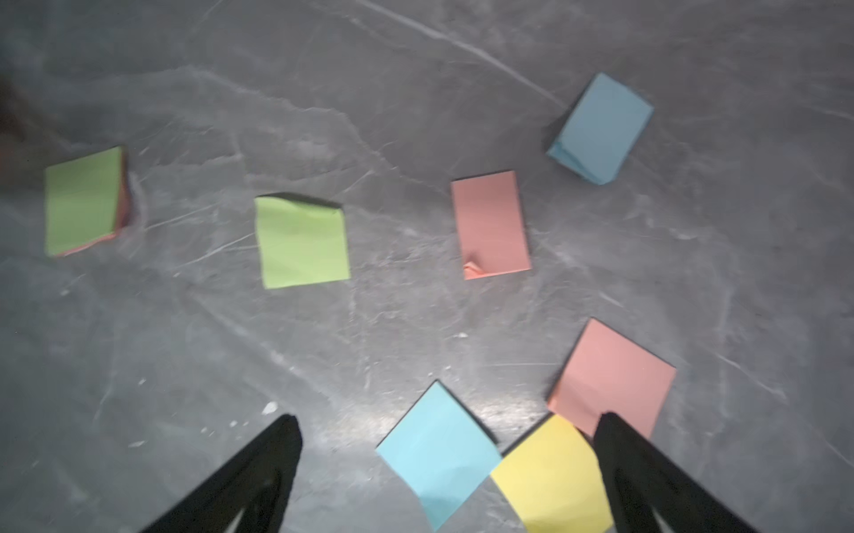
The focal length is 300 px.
[request] If something is placed just left of the blue page at pixel column 440, row 452 in the picture, is it on the side of the blue page at pixel column 440, row 452 that faces the green page at pixel column 300, row 234?
[reply] Yes
[request] If the green page at pixel column 300, row 234 were pulled directly toward the blue page at pixel column 440, row 452, would it move to the left or right in the image?
[reply] Right
